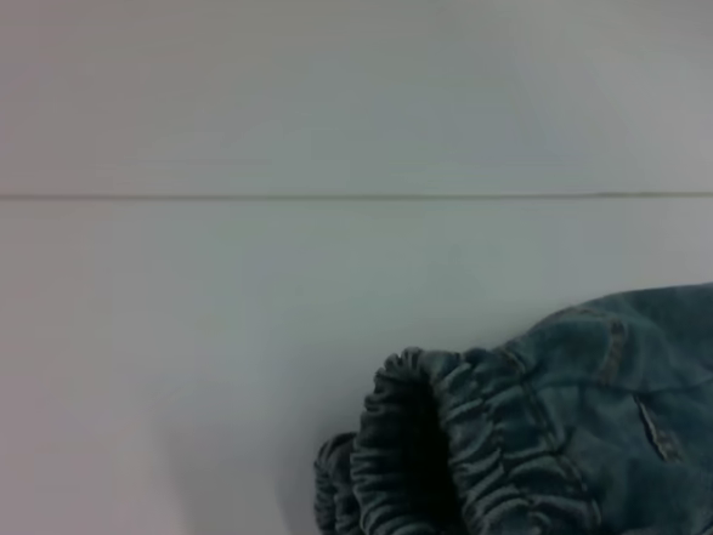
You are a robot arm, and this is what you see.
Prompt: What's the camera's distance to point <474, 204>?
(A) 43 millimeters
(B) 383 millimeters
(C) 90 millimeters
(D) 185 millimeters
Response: (B) 383 millimeters

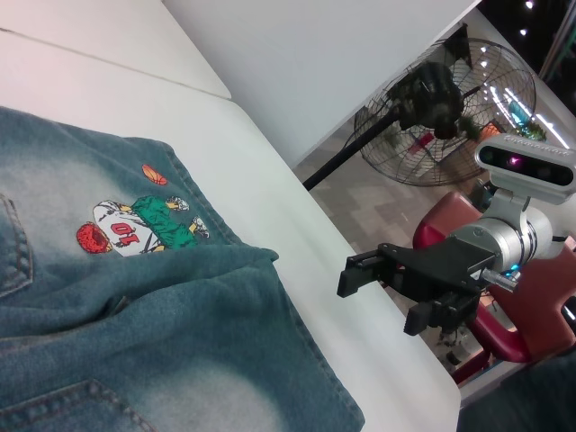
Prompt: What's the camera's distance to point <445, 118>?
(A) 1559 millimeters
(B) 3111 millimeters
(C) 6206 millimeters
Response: (A) 1559 millimeters

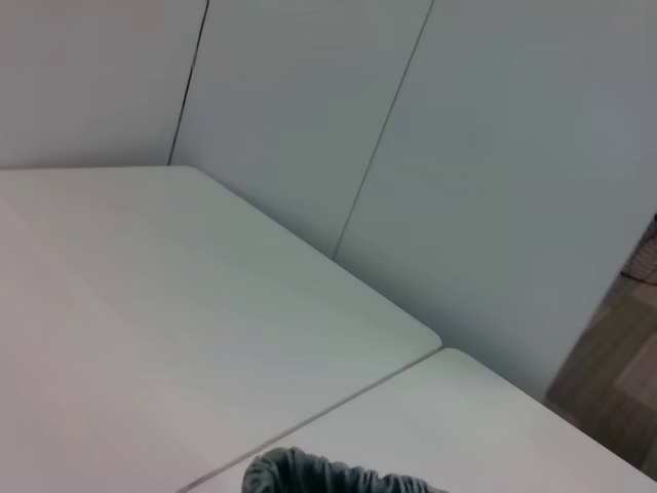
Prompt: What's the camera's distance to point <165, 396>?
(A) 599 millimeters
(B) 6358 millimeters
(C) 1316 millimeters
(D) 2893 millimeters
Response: (A) 599 millimeters

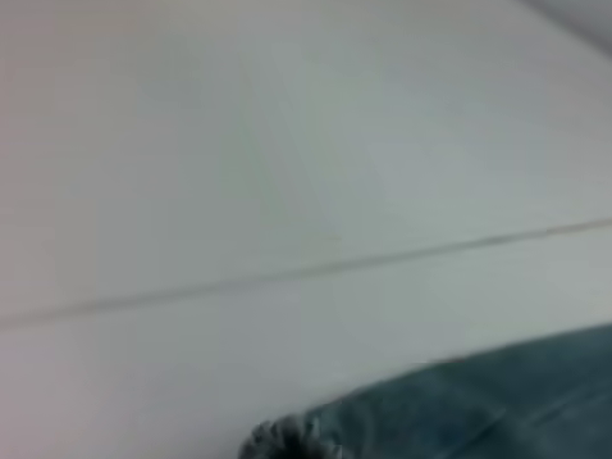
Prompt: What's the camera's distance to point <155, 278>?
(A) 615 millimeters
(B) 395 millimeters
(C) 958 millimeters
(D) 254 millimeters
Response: (B) 395 millimeters

